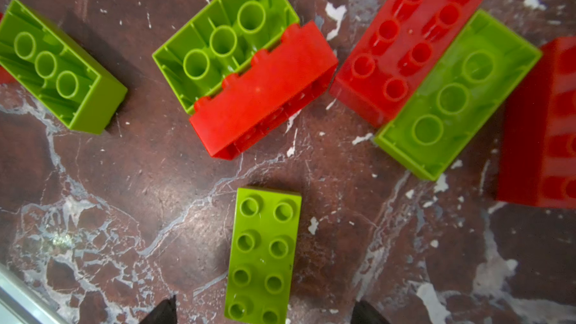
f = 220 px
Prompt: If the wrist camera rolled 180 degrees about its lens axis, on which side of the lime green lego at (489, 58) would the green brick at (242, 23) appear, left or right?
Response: right

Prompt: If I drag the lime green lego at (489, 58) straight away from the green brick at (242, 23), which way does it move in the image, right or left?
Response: right

